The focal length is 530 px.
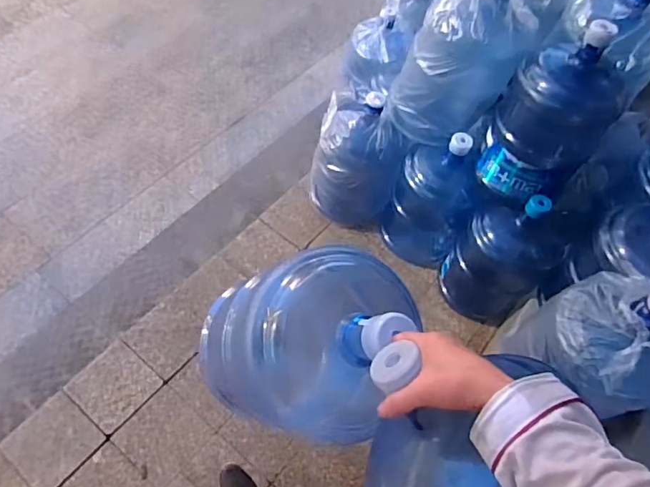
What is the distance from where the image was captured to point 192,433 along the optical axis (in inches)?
55.85

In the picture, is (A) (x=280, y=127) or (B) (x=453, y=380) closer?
(B) (x=453, y=380)

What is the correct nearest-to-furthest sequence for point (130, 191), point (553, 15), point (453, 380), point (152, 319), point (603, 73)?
point (453, 380) → point (603, 73) → point (553, 15) → point (152, 319) → point (130, 191)

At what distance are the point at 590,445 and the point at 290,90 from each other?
2.220 metres

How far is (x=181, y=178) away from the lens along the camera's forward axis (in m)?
2.076

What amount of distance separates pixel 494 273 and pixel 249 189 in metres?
1.003

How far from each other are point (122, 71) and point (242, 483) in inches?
74.82

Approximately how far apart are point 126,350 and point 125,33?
1682mm

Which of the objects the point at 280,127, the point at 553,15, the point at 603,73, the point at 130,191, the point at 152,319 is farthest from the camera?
the point at 280,127

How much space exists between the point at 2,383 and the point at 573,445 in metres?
1.718

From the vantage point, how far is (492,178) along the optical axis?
1444 mm

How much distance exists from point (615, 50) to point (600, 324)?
2.348ft

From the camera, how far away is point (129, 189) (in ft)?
6.706

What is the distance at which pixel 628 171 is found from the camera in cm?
151.5

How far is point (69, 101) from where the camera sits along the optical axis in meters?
2.268

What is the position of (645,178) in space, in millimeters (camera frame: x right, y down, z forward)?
(803, -164, 1359)

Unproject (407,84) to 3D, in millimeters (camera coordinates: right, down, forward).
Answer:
(226, -436, 1455)

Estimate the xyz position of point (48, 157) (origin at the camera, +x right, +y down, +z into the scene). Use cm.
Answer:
(-111.3, -34.6, 207.6)

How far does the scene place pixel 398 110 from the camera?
4.988ft

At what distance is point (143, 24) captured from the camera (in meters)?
2.541

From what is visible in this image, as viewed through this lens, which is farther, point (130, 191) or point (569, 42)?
point (130, 191)

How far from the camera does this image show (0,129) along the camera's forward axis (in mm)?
2156

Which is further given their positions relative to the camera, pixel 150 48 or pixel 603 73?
pixel 150 48
